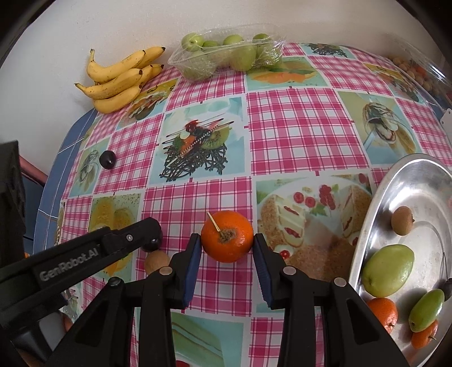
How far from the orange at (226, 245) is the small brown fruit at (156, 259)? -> Estimated: 7 cm.
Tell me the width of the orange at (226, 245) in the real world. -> Roughly 4 cm.
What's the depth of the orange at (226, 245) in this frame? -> Estimated at 10 cm.
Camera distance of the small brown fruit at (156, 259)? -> 13 cm, roughly.
